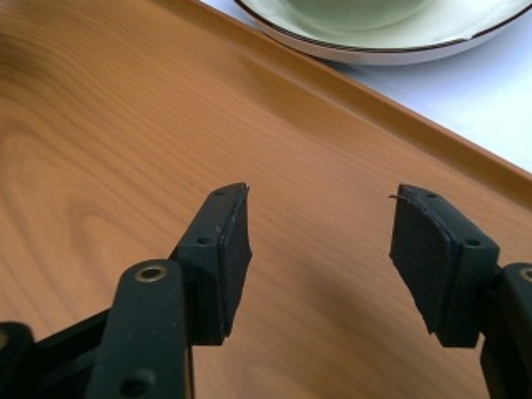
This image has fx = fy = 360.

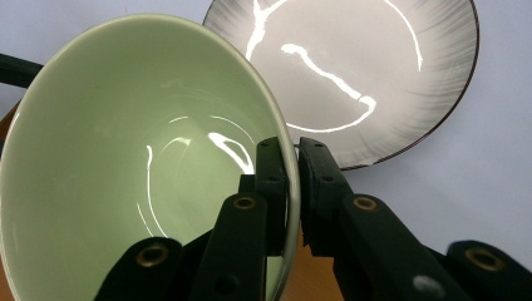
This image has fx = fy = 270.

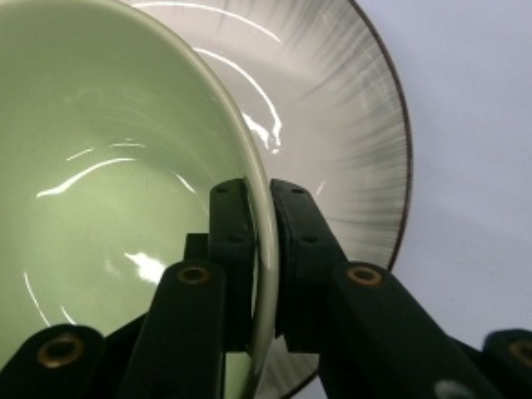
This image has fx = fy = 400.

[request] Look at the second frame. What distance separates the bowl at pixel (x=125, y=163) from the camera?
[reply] 173 millimetres
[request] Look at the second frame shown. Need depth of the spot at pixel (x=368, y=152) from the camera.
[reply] 171 millimetres
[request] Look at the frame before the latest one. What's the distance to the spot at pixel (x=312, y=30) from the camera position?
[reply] 212 millimetres
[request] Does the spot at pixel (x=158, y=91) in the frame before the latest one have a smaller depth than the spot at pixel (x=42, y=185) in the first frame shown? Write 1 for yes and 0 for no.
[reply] 1
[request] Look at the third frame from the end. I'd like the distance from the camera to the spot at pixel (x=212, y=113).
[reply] 183 millimetres
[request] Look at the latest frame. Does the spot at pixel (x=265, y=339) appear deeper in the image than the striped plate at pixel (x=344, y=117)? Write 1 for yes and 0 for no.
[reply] 0
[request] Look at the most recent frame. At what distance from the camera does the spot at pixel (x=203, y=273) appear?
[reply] 71 millimetres
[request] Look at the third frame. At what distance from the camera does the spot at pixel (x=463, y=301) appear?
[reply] 148 millimetres
